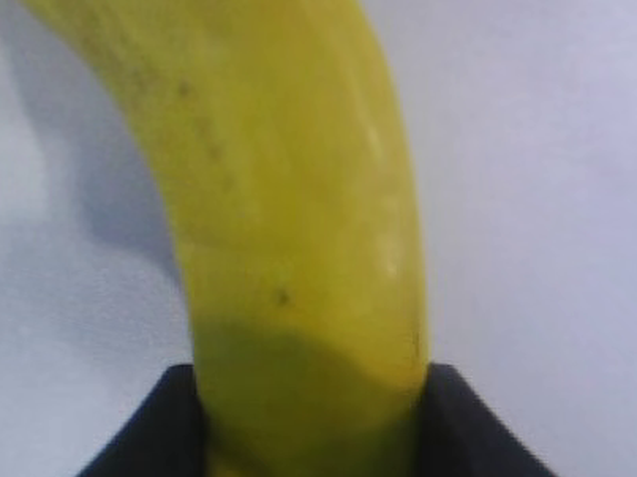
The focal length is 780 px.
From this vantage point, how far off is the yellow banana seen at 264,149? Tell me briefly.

Around 93 mm.

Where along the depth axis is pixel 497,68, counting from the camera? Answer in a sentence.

It's 150 mm away.

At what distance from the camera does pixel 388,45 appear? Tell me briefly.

Roughly 145 mm from the viewpoint.

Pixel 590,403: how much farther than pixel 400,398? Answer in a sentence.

My estimate is 71 mm.

